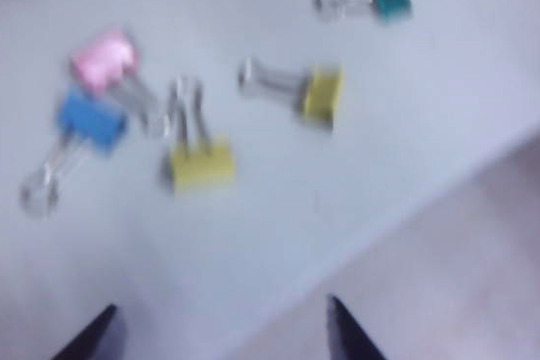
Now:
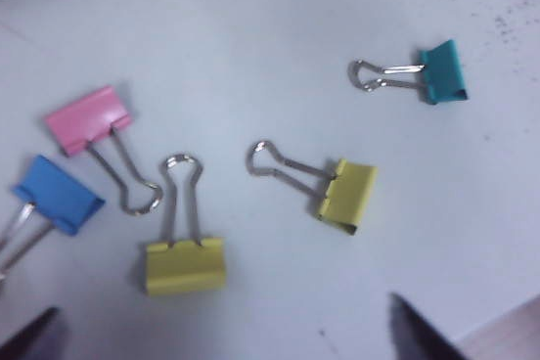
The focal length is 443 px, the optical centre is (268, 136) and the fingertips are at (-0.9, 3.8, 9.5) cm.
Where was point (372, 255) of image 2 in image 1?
[348, 140]
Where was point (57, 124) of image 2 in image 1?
[80, 63]
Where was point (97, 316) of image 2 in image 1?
[138, 210]
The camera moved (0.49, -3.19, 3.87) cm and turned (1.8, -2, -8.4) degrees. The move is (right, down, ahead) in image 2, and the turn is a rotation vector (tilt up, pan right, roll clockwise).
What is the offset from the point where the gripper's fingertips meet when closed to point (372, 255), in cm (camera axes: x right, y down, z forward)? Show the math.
Match in image 1: (348, 140)
Lens distortion: small
With the camera's turn undone = (348, 140) rotated by (-1.8, 2, 8.4) degrees = (362, 167)
Shift in y = 167 - 255 = -88 px
Pixels from centre = 167 - 136 = 31 px
Depth = (focal length * move down - pixels from centre * move ahead) / shift = (443 * (-3.19) - 31 * 3.87) / (-88) = (-1413.17 - 119.97) / (-88) = -1533.14 / (-88) = 17.4 cm
Right of the camera = (x - centre x) * depth / focal length = (372 - 268) * 17.4 / 443 = 4.1 cm
Down from the camera = (y - centre y) * depth / focal length = (255 - 136) * 17.4 / 443 = 4.7 cm
Offset = (right, down, depth) - fingertips = (4.1, 4.7, 17.4) - (-0.9, 3.8, 9.5) = (5.0, 0.9, 7.9) cm
If I closed now, would that point be between the fingertips? no
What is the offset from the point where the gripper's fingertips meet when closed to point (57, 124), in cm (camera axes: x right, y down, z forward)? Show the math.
Match in image 1: (80, 63)
Lens distortion: small
With the camera's turn undone = (80, 63) rotated by (-1.8, 2, 8.4) degrees = (110, 53)
Shift in y = 53 - 124 = -71 px
Pixels from centre = 53 - 136 = -83 px
Depth = (focal length * move down - pixels from centre * move ahead) / shift = (443 * (-3.19) - (-83) * 3.87) / (-71) = (-1413.17 - (-321.21)) / (-71) = -1091.96 / (-71) = 15.4 cm
Right of the camera = (x - centre x) * depth / focal length = (57 - 268) * 15.4 / 443 = -7.3 cm
Down from the camera = (y - centre y) * depth / focal length = (124 - 136) * 15.4 / 443 = -0.4 cm
Offset = (right, down, depth) - fingertips = (-7.3, -0.4, 15.4) - (-0.9, 3.8, 9.5) = (-6.4, -4.2, 5.9) cm
If I closed now, would that point be between the fingertips? no
